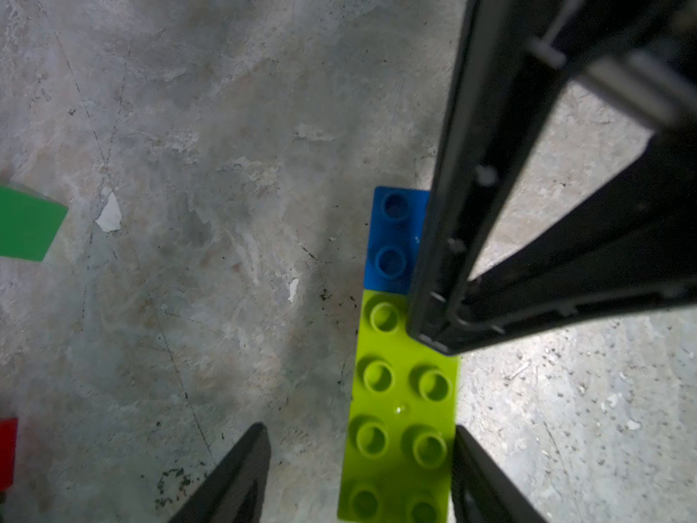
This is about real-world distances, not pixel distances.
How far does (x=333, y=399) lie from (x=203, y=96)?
173 millimetres

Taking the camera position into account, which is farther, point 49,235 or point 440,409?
point 49,235

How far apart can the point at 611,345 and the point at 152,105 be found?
10.68 inches

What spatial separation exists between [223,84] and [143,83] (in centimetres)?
4.9

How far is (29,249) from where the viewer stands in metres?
0.16

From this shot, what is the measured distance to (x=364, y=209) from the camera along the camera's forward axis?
15.5cm

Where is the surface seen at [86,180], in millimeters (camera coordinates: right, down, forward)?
(-151, -43, 172)

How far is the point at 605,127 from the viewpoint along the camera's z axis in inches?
5.86

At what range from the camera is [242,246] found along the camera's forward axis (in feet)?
0.52

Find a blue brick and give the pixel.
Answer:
(393, 240)

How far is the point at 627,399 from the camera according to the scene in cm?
13.2

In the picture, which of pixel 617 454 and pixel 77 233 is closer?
pixel 617 454

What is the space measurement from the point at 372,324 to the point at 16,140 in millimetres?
241

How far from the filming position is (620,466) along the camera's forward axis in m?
0.13

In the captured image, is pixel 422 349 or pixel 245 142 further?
pixel 245 142

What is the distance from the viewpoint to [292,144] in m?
0.16

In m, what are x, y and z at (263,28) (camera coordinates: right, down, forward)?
(-0.049, -0.127, 0.175)

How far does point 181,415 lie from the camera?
0.489 feet
